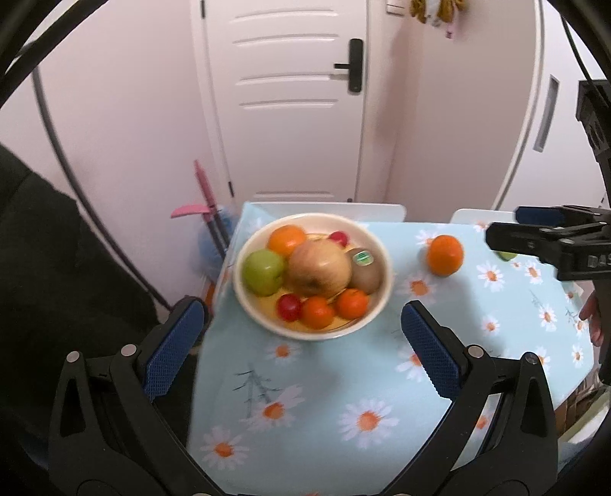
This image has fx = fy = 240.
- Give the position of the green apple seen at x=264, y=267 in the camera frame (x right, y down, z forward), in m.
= (-0.045, 0.039, 0.266)
